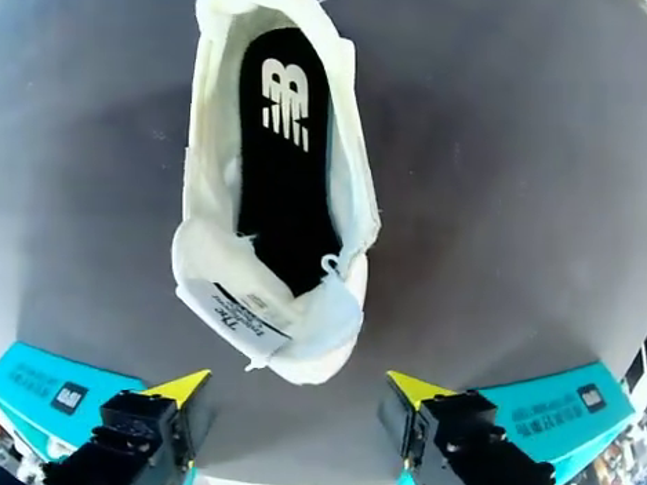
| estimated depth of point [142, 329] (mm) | 275 |
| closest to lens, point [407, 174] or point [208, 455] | point [407, 174] |
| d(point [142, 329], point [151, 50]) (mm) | 290 |
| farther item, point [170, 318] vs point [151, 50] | point [170, 318] |
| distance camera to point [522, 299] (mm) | 261 |
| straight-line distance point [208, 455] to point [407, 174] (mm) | 530 |
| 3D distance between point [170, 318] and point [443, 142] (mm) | 306 |
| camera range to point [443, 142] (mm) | 207 |
